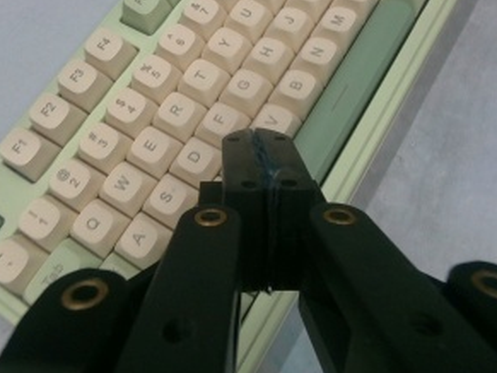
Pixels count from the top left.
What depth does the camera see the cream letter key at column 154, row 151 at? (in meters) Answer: 0.149 meters
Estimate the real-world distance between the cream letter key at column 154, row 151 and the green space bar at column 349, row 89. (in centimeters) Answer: 8.2 centimeters
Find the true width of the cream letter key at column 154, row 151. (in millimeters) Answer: 18 millimeters
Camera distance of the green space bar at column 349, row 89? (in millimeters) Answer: 149 millimeters
